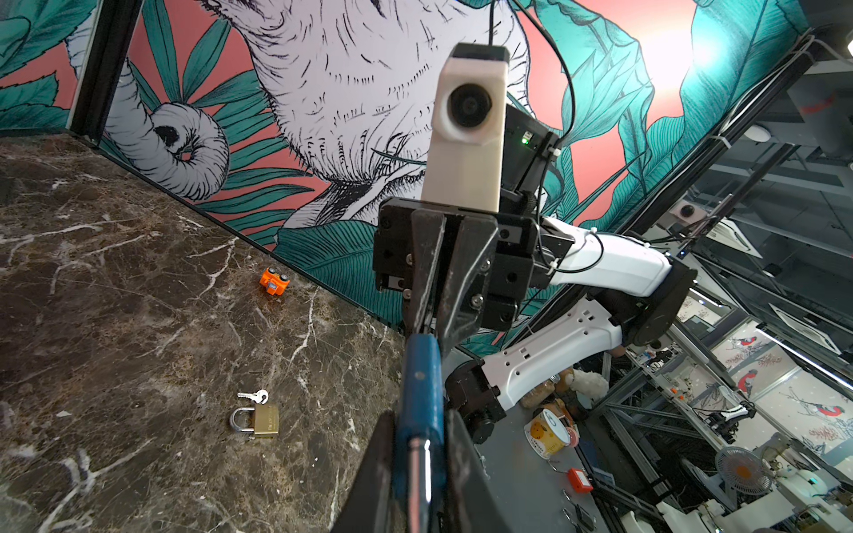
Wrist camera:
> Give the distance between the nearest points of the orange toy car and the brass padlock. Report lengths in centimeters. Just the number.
19.1
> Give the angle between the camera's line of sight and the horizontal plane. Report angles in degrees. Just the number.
18
